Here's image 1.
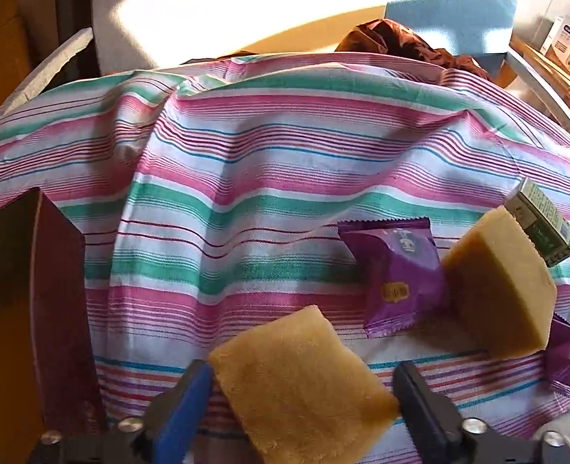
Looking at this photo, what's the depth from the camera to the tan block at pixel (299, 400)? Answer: approx. 9.7 cm
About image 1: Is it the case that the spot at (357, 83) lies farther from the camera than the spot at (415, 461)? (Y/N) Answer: Y
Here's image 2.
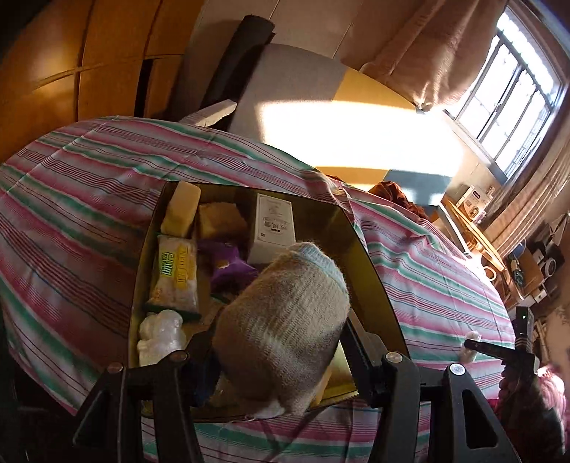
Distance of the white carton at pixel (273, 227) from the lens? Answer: approx. 27.7 cm
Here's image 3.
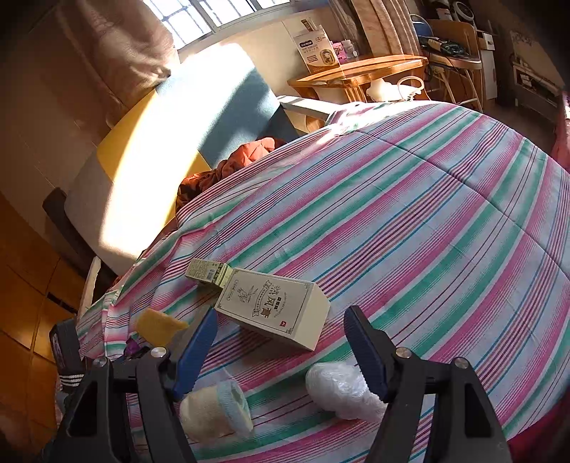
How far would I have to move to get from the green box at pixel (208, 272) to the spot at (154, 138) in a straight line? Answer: approx. 74.2 cm
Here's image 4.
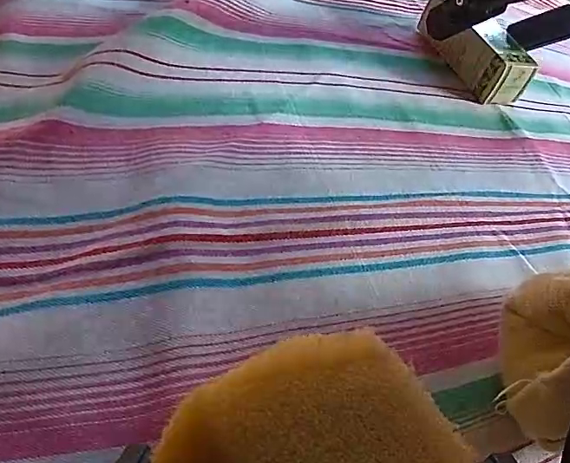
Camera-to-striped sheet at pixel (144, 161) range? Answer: approx. 17.4 cm
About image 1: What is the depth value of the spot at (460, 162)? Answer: approx. 22.5 cm
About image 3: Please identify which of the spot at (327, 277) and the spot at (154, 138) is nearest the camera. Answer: the spot at (327, 277)
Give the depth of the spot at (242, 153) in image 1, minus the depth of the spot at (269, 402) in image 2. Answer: 14.2 cm
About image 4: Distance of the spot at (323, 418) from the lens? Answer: approx. 9.1 cm
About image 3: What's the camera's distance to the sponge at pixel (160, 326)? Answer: approx. 23.3 cm
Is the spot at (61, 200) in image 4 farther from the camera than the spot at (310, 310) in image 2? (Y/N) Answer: Y
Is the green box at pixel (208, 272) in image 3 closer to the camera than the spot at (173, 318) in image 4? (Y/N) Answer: N
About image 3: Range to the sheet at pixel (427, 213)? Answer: approx. 21.4 cm
